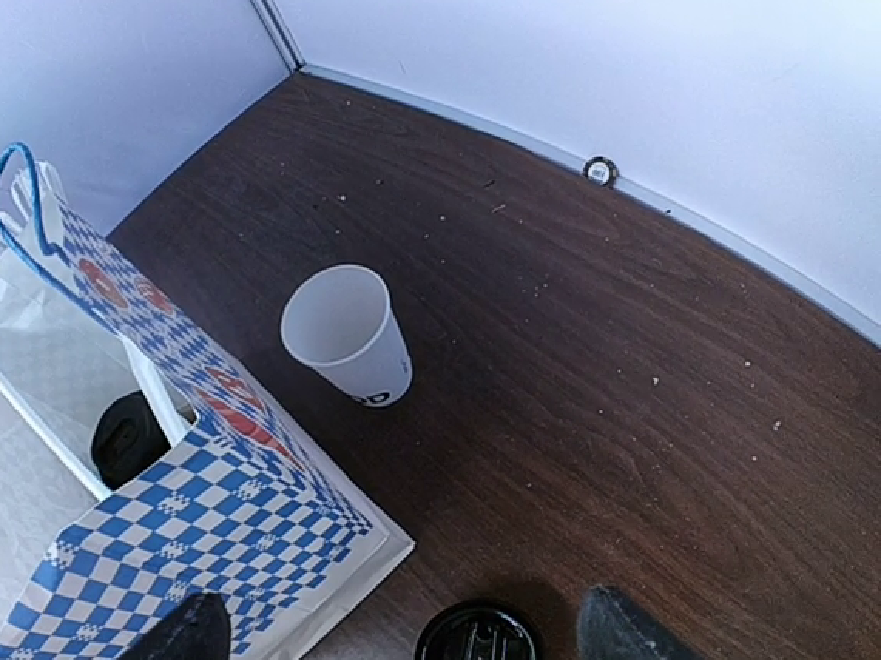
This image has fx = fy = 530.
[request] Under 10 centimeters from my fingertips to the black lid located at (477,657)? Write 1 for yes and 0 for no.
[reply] 0
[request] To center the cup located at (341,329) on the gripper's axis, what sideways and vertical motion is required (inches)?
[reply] left 1.9 inches, down 3.0 inches
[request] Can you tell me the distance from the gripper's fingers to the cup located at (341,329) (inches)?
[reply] 13.9 inches
